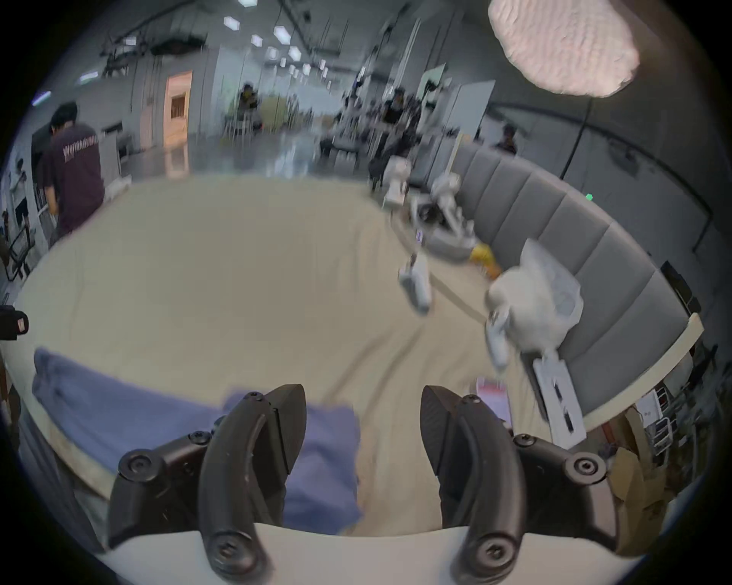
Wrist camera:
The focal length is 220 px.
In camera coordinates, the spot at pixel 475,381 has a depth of 13.2 inches.
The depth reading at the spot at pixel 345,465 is 8.1 inches.
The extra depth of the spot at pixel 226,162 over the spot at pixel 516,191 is 80.7 inches.
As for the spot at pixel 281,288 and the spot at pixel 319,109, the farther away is the spot at pixel 319,109.
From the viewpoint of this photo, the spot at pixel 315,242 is 20.3 inches away.
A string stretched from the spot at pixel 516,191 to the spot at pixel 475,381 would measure 24.5 inches.
